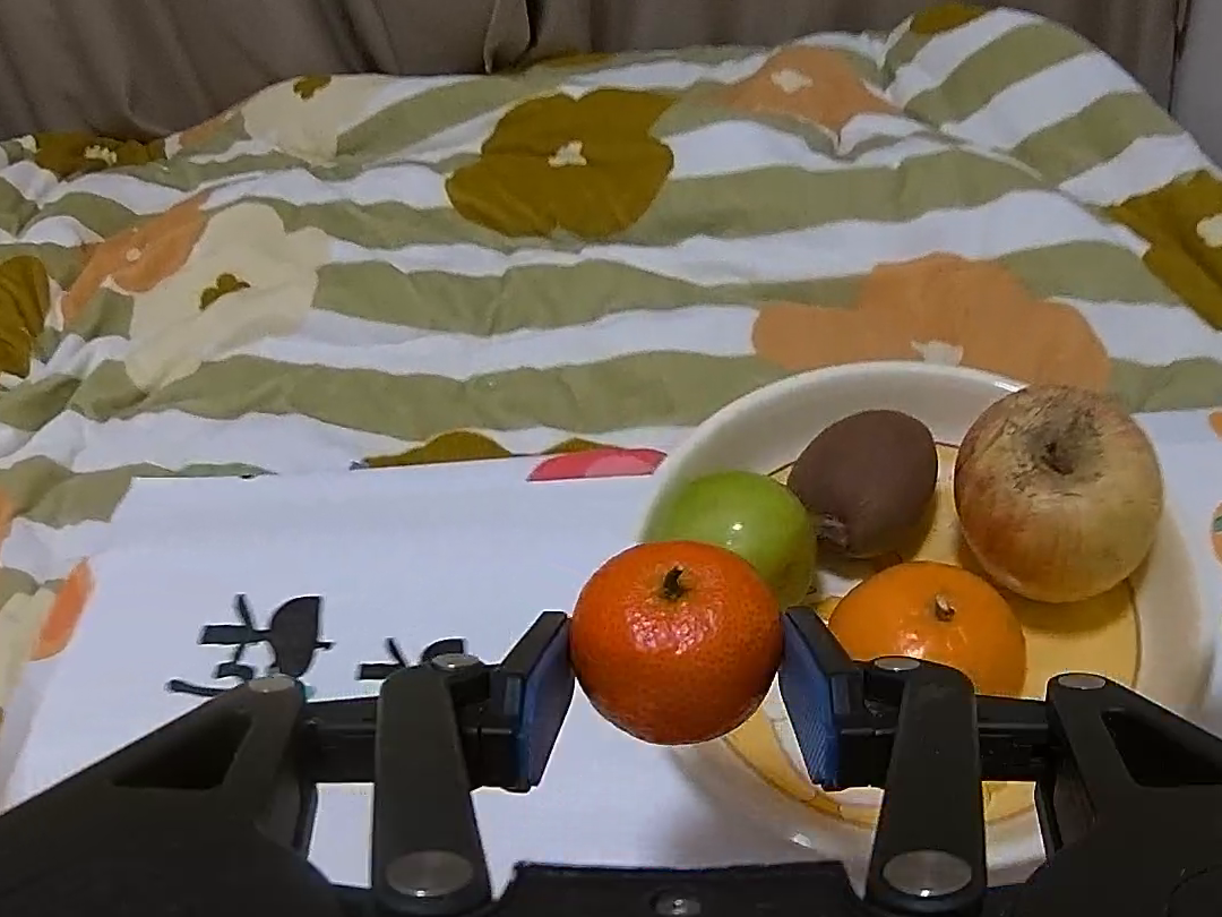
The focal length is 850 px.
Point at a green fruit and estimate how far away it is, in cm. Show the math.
Pixel: (743, 514)
Edge pixels: (674, 492), (815, 560)
Span in the image = √((815 - 674)² + (560 - 492)²) = 157 px
Physical span ≈ 4.9 cm
Distance = focal length · physical span / span in the image = 850 · 4.9 / 157 = 26.5 cm
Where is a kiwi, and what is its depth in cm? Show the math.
Pixel: (862, 478)
Edge pixels: (837, 421), (904, 536)
Span in the image = √((904 - 837)² + (536 - 421)²) = 133 px
Physical span ≈ 4.8 cm
Distance = focal length · physical span / span in the image = 850 · 4.8 / 133 = 30.7 cm
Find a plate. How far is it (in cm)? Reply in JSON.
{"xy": [1145, 636], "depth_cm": 25.3}
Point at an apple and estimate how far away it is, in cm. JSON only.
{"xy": [1058, 478], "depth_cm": 24.2}
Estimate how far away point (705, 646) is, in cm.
13.1
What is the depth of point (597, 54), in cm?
114.3
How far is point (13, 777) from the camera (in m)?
0.24
